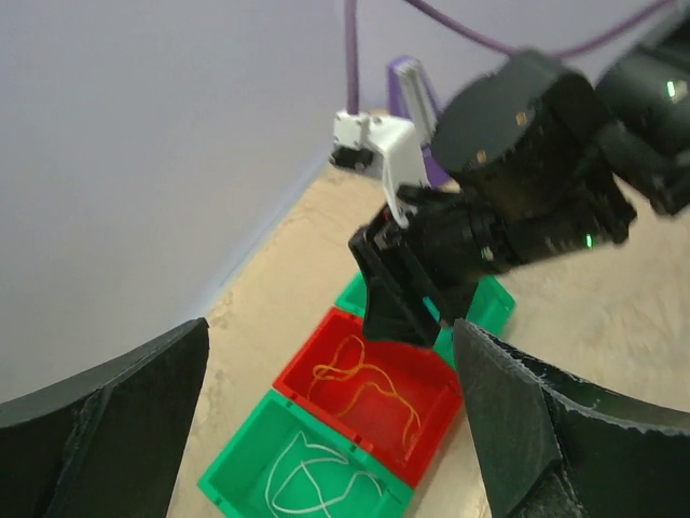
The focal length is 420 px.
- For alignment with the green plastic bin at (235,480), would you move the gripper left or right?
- Left.
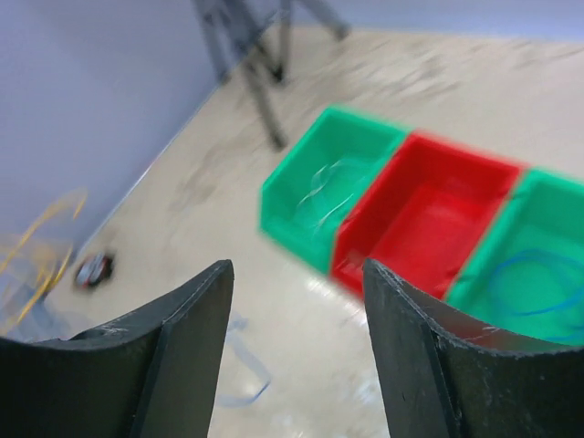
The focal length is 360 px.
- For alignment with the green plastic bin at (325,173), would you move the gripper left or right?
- Right.
